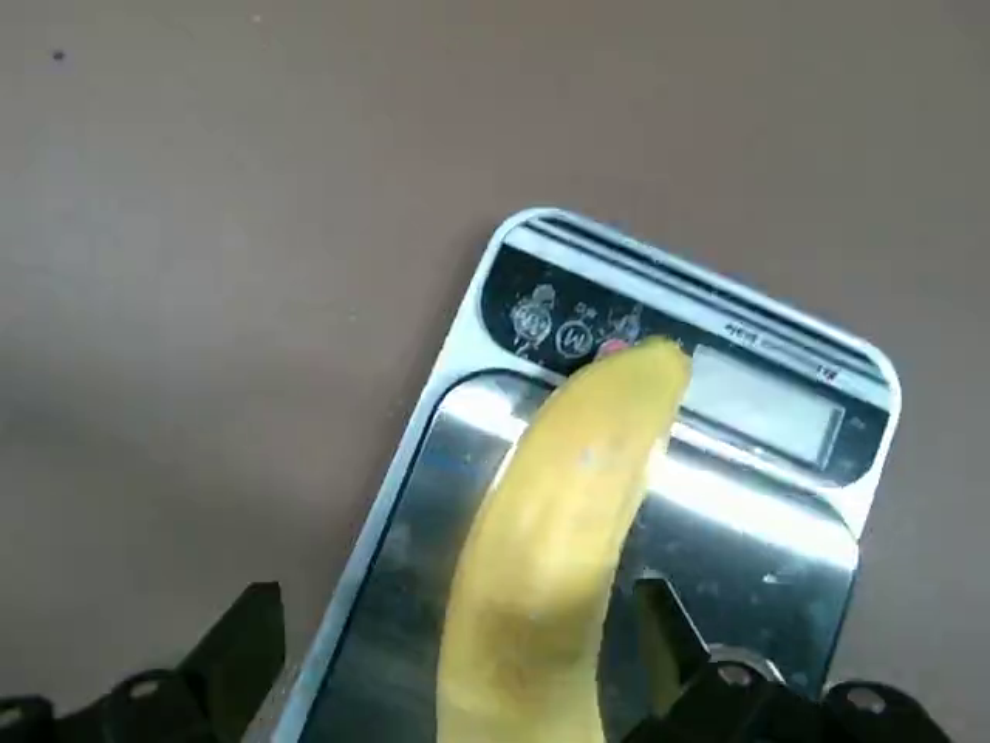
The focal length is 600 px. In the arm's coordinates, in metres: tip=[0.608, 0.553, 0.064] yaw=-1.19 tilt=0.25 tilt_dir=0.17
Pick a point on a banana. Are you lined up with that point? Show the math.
Banana: at (560, 534)
Spot straight below the gripper: (464, 583)
Gap right in the image: about 0.024 m
Gap up in the image: about 0.014 m
Image right, in the arm's axes = (cos(yaw), sin(yaw)) = (cos(-1.19), sin(-1.19)) = (0.372, -0.928)
Image up, in the arm's axes = (-sin(yaw), cos(yaw)) = (0.928, 0.372)
Move = gap right * image right + gap up * image up = 0.024 * (0.372, -0.928) + 0.014 * (0.928, 0.372) = (0.022, -0.017) m
New position = tip + move = (0.608, 0.553) + (0.022, -0.017) = (0.630, 0.536) m
Length of the move = sqrt(0.022^2 + (-0.017)^2) = 0.028 m
Lined up (within 0.02 m)? 0.028 >= 0.02, so no
